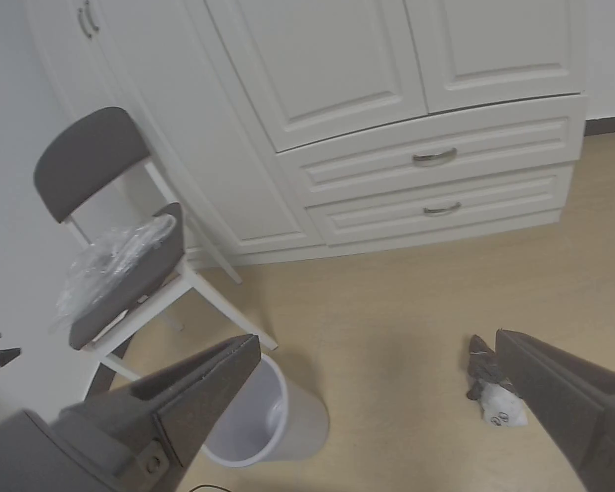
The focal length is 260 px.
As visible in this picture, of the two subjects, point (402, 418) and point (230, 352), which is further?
point (402, 418)

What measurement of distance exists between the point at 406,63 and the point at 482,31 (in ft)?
0.56

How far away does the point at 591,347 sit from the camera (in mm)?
348

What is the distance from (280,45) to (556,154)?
27.96 inches

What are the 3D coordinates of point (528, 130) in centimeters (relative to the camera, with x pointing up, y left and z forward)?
(25.6, -49.1, 40.1)

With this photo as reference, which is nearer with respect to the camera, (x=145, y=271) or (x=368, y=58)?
(x=368, y=58)

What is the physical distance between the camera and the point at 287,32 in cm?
42.9

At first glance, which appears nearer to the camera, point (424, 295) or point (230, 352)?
point (230, 352)

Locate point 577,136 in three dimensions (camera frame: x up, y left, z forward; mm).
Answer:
(249, -634, 357)

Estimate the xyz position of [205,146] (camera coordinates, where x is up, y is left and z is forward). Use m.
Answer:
(0.276, 0.305, 0.707)

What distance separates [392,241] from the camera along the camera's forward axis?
0.81 meters

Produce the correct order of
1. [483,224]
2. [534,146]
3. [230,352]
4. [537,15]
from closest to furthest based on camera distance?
1. [230,352]
2. [537,15]
3. [534,146]
4. [483,224]

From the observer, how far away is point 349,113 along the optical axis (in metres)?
0.53

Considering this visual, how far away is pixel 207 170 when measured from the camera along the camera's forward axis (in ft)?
2.54

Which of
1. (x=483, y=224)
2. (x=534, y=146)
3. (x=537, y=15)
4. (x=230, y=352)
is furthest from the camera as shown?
(x=483, y=224)

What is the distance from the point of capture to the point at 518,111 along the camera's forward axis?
0.38 meters

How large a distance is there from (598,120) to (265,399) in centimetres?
176.9

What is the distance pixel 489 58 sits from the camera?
13.44 inches

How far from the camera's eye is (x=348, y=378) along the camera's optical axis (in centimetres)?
63.5

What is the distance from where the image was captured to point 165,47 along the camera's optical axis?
0.51m

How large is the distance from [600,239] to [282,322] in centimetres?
106.5

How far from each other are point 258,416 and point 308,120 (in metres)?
0.75

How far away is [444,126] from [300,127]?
1.128 ft
